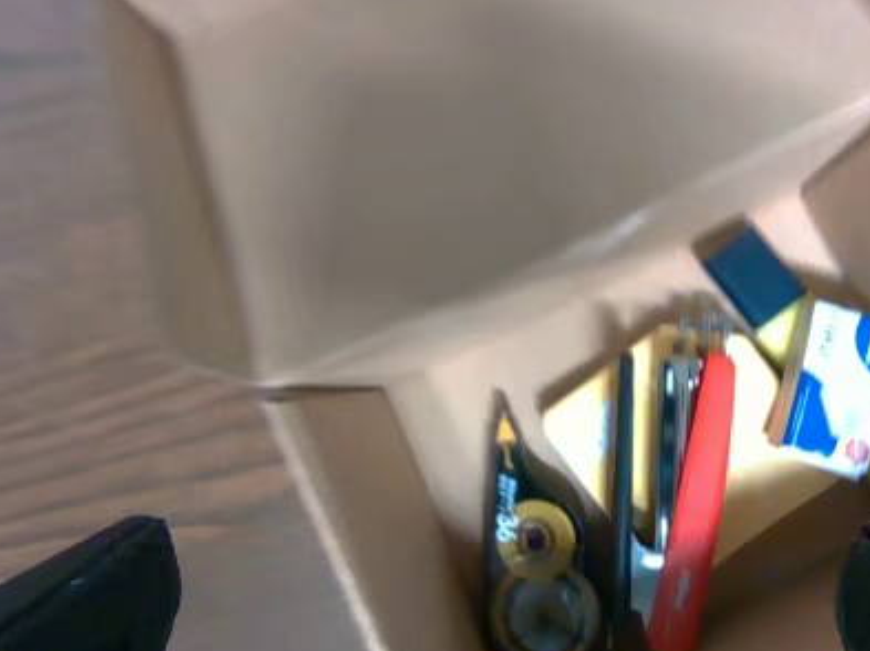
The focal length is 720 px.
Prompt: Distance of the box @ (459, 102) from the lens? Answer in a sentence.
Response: That's 20.8 centimeters.

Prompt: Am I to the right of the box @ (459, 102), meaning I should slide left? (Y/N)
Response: Y

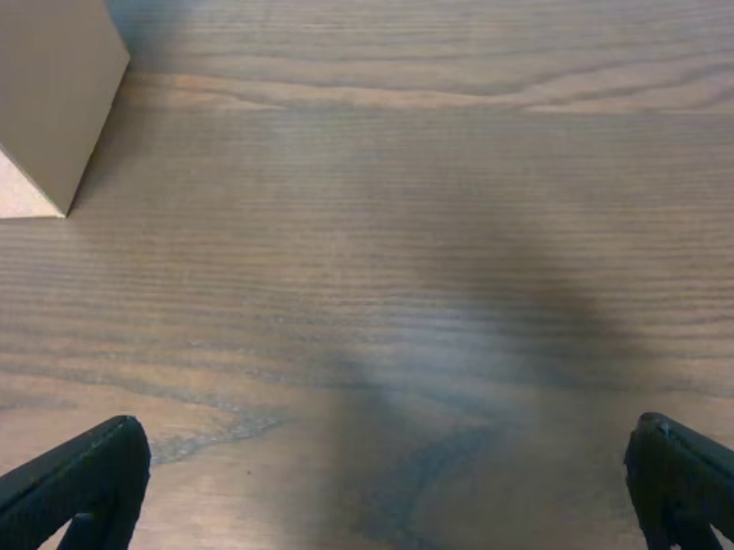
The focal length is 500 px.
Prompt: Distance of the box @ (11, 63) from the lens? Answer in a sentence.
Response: That's 21.3 centimeters.

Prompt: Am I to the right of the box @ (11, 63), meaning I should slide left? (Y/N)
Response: Y

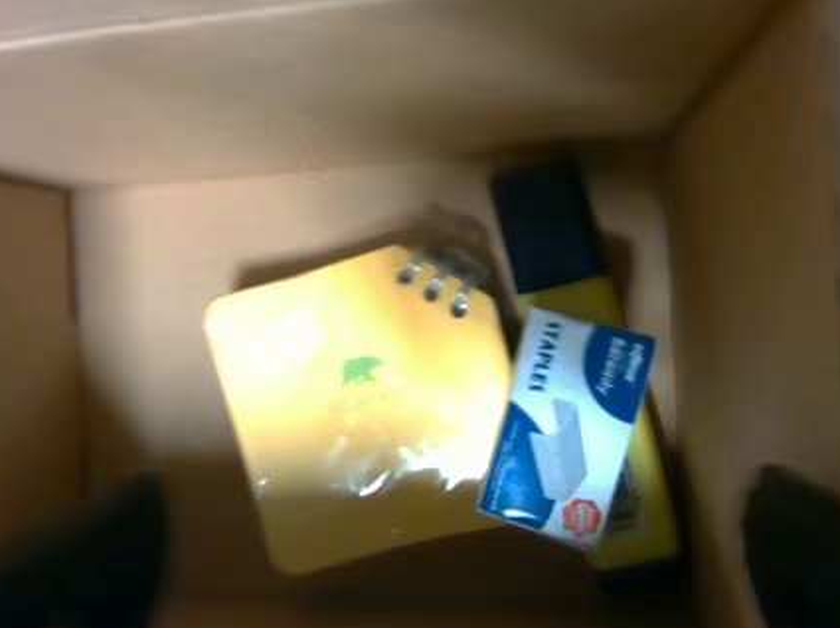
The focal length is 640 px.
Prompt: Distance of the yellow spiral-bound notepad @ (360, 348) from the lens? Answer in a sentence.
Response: That's 17.6 centimeters.

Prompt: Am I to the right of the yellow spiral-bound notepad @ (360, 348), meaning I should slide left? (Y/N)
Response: Y

